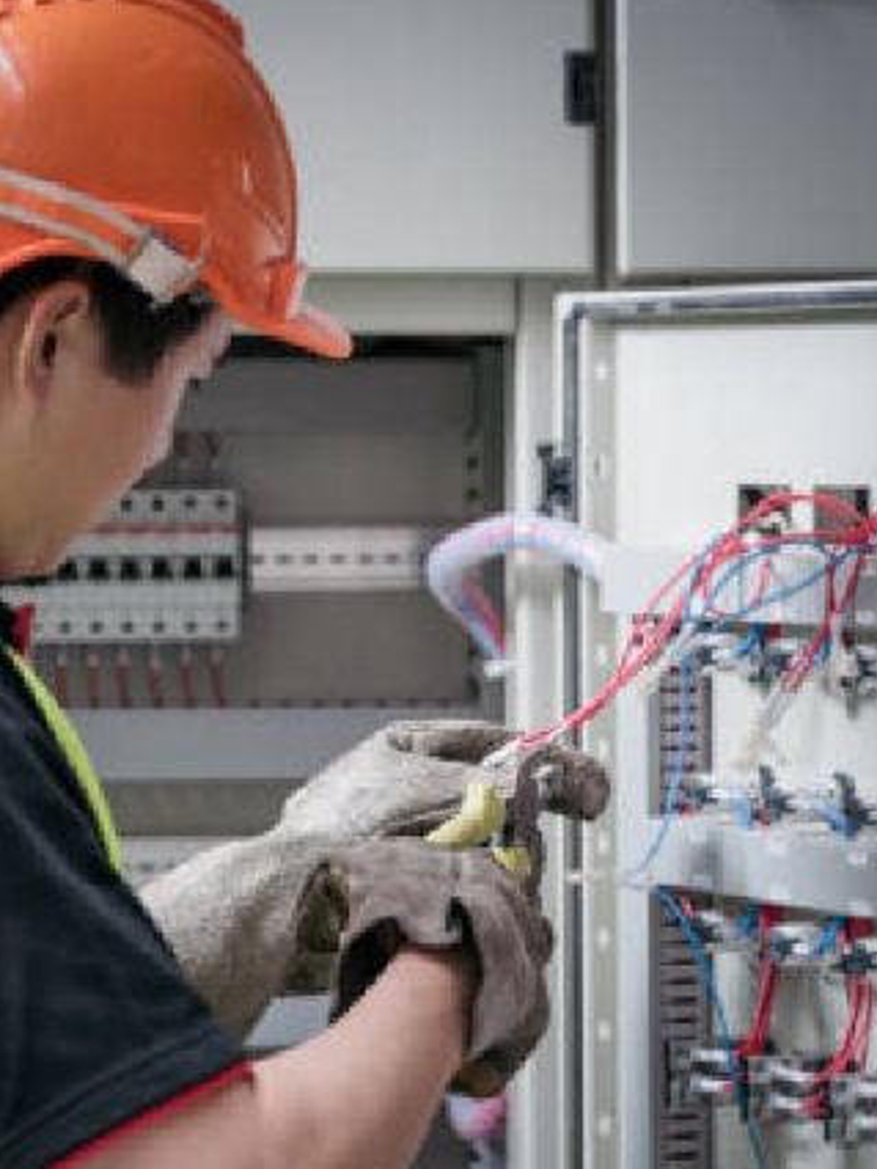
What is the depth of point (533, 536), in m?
2.27
